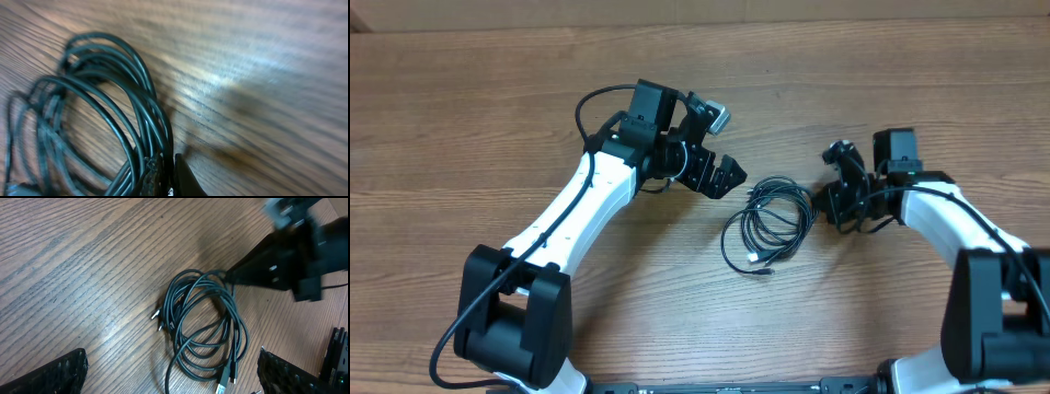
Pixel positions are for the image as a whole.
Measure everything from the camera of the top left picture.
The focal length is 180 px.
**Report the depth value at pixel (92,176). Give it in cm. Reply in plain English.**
Seen from the camera, pixel (92,176) lies at a depth of 15.1 centimetres.

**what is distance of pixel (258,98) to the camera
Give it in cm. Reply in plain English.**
Pixel (258,98) is at a depth of 10.9 centimetres.

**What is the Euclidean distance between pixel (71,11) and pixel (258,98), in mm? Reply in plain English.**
The straight-line distance between pixel (71,11) and pixel (258,98) is 177 millimetres.

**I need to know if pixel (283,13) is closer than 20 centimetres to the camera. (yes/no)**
Yes.

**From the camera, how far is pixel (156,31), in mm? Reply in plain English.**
The depth of pixel (156,31) is 134 millimetres.

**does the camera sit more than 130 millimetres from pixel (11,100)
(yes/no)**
Yes.

